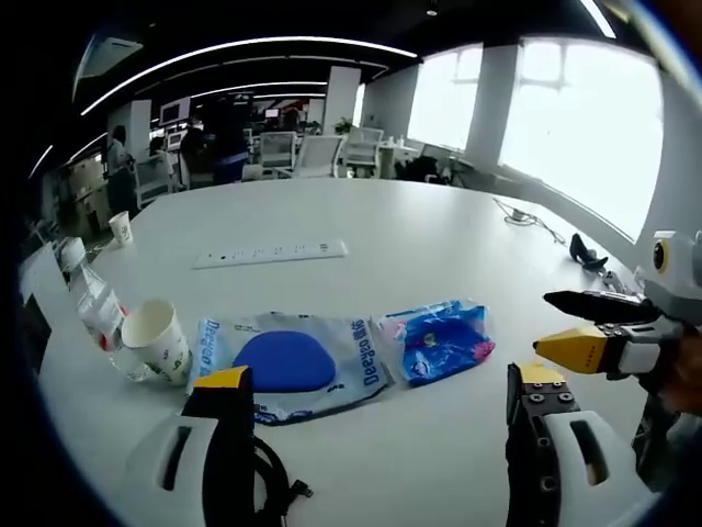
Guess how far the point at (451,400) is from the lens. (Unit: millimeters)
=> 214 mm
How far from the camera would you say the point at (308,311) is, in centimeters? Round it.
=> 30 cm
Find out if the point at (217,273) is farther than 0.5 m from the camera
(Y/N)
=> N
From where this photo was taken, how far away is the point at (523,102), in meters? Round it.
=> 1.57 m
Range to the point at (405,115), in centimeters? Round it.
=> 374 cm
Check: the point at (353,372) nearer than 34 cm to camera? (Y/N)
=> Y
